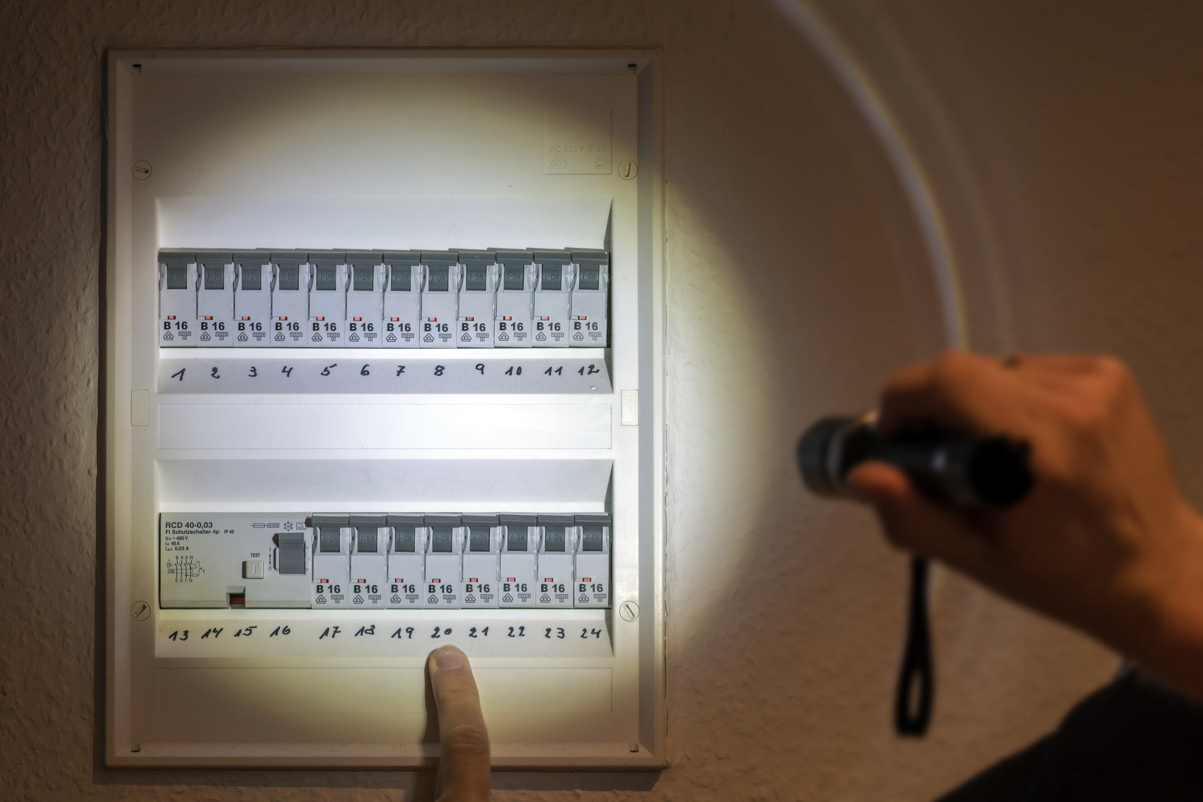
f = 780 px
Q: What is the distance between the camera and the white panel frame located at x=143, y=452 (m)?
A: 0.371m
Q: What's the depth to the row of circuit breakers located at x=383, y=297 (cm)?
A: 37.4cm
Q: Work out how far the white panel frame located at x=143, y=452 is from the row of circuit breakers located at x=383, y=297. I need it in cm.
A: 13.5cm
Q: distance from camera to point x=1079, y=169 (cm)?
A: 36.7cm
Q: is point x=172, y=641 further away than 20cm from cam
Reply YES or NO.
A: YES
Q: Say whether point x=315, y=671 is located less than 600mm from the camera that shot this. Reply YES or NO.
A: YES
